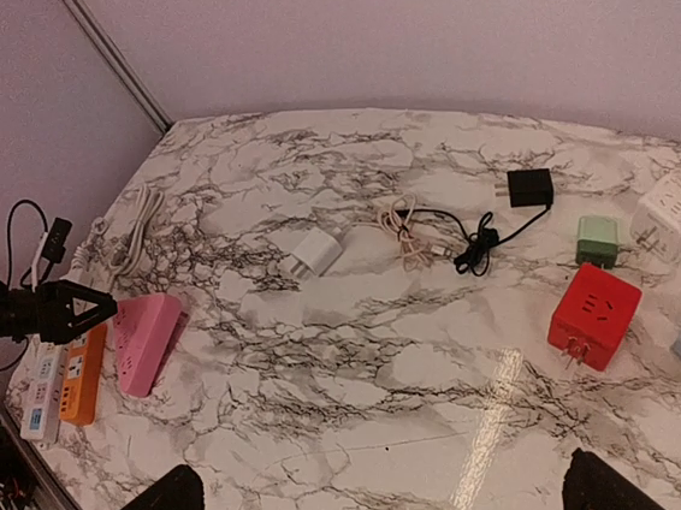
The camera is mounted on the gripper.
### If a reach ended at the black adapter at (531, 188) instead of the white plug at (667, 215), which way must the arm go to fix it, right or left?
right

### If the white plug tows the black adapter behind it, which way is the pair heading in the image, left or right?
right

